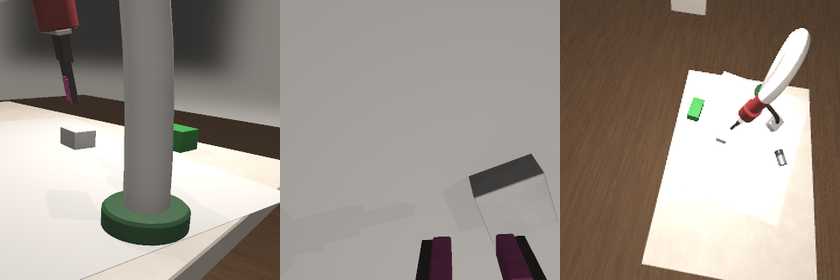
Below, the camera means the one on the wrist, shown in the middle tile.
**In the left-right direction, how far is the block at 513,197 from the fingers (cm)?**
3.1 centimeters to the right

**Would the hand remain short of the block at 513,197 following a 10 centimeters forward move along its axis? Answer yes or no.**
no

